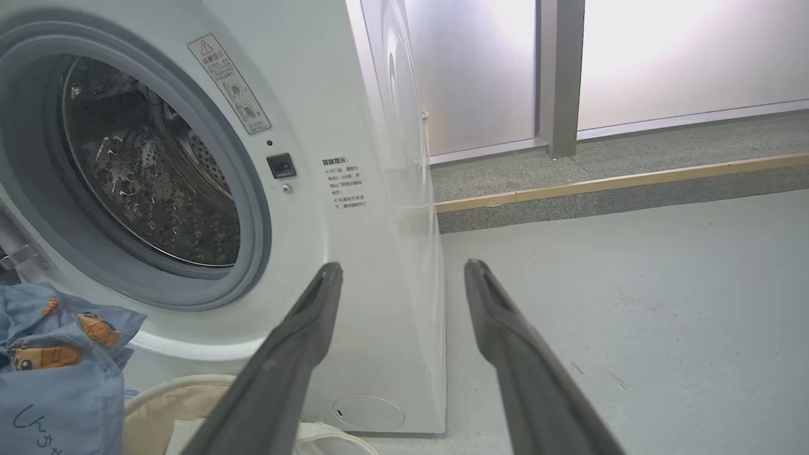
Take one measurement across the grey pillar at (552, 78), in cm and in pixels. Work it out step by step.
Physical size ~ 12.7 cm
Edges: (537, 78), (580, 78)
Size in the image = 580 - 537 = 43 px
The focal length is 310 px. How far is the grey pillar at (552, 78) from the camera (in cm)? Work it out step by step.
Depth = focal length * physical size / size in the image = 310 * 12.7 / 43 = 91.6 cm
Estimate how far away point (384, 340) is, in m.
0.368
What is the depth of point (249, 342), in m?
0.425
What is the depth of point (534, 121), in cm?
105.2
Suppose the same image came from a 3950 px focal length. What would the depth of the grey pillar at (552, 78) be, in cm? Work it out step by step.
Depth = focal length * physical size / size in the image = 3950 * 12.7 / 43 = 1166.6 cm
